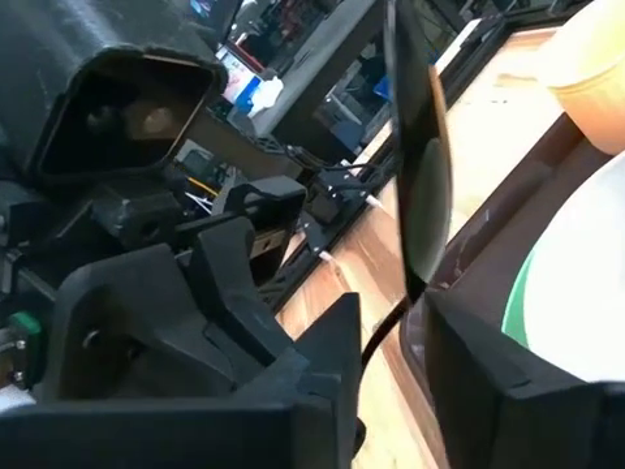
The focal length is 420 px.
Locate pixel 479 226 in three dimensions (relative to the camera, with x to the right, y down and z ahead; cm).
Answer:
(15.3, -0.8, 37.3)

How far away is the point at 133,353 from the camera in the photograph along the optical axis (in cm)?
12.6

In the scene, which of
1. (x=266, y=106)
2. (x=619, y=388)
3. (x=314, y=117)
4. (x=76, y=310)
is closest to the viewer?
(x=619, y=388)

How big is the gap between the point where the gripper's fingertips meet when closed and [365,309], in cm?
37.1

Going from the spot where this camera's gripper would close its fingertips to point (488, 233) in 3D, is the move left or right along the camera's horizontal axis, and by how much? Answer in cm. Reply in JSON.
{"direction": "right", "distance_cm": 13.9}

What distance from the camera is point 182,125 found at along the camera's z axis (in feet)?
0.492

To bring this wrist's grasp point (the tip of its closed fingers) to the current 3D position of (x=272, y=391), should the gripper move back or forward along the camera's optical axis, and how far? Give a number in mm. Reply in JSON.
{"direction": "back", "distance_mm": 49}

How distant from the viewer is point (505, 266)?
12.93 inches

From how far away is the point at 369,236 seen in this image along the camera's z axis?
56.2 cm

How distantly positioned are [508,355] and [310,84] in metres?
0.853

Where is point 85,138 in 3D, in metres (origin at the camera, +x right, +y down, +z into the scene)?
(-0.067, -0.028, 0.130)

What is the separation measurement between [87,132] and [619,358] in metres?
0.256

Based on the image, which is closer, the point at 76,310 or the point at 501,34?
the point at 76,310

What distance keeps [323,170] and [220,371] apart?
1.869 feet

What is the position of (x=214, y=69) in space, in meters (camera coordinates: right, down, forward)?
(-0.031, -0.053, 0.139)

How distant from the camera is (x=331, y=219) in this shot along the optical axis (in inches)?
25.04

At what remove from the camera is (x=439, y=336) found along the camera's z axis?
0.082 m

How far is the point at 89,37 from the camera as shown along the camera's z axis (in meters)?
0.113

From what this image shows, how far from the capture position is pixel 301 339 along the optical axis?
0.077m

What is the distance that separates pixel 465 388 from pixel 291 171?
1.854ft

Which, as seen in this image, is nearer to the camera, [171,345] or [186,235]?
[171,345]

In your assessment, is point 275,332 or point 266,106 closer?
point 275,332

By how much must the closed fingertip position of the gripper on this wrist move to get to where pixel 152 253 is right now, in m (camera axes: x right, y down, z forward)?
(-0.066, -0.013, 0.019)

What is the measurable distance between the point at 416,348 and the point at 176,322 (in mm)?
253

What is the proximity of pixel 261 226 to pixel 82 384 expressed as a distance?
96 mm

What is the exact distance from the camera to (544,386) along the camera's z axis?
0.056 meters

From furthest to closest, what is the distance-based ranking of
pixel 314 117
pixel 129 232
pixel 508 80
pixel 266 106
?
1. pixel 266 106
2. pixel 314 117
3. pixel 508 80
4. pixel 129 232
